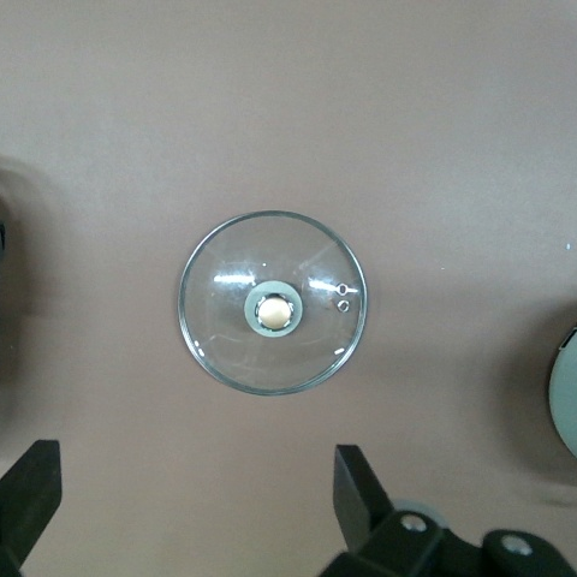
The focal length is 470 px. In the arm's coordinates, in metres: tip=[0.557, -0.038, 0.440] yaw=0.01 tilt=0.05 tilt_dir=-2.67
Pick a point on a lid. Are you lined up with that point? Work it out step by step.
Lid: at (273, 299)
Spot straight below the gripper: (234, 304)
Offset right in the picture ≈ 0.046 m
Offset up in the picture ≈ 0.013 m
Picture right, in the arm's axes = (cos(yaw), sin(yaw)) = (cos(0.01), sin(0.01)) = (1.000, 0.010)
Picture up, in the arm's axes = (-sin(yaw), cos(yaw)) = (-0.010, 1.000)
Move = offset right × picture right + offset up × picture up = 0.046 × (1.000, 0.010) + 0.013 × (-0.010, 1.000) = (0.046, 0.013) m
Goal = tip + move = (0.557, -0.038) + (0.046, 0.013) = (0.603, -0.025) m
Distance to move = √(0.046² + 0.013²) = 0.048 m
Lined up (within 0.02 m)? 0.048 ≥ 0.02, so no
